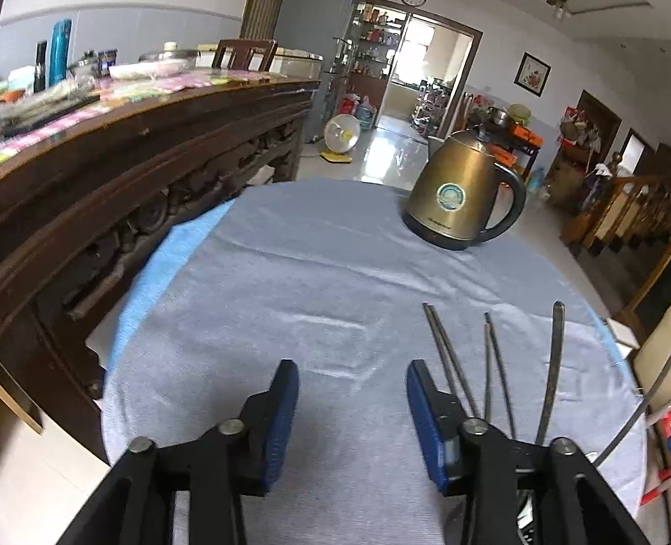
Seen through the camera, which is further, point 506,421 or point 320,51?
point 320,51

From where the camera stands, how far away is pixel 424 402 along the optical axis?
0.09m

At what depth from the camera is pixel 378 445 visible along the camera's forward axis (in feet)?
0.82

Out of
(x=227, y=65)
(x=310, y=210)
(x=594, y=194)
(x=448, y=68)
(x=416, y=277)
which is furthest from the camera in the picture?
(x=448, y=68)

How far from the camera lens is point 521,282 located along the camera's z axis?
533 mm

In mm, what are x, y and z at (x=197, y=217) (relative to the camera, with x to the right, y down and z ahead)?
(-224, -90, 464)

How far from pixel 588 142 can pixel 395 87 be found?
127.75 inches

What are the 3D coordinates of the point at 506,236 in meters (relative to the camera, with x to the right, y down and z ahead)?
(0.428, -0.095, 0.696)

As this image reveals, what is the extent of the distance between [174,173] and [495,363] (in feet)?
1.61

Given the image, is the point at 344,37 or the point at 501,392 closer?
the point at 501,392

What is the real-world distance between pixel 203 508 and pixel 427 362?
0.33 meters

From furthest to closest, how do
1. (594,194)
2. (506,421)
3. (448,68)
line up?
(448,68) > (594,194) > (506,421)

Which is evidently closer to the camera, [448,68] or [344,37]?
[344,37]

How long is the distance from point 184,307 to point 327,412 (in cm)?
19.1

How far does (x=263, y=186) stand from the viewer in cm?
57.7

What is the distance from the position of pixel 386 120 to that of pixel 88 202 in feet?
15.44

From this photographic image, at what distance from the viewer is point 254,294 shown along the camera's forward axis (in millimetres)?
362

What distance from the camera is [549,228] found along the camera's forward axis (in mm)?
2900

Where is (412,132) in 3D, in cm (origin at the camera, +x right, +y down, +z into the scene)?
(111.2, -208.2, 418.7)

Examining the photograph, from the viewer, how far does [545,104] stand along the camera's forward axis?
131.39 inches

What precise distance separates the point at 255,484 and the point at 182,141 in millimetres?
408

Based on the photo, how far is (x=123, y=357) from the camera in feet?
0.80

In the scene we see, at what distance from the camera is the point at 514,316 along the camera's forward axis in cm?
44.1
